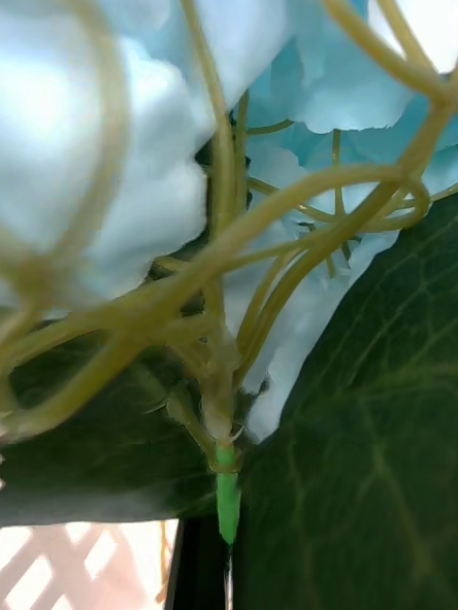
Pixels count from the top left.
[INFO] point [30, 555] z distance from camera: 18.3 centimeters
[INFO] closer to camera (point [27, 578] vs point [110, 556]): point [27, 578]
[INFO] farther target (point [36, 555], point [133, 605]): point [133, 605]
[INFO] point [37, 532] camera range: 18.9 centimeters
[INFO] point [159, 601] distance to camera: 25.2 centimeters
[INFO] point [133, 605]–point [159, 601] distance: 2.2 centimeters
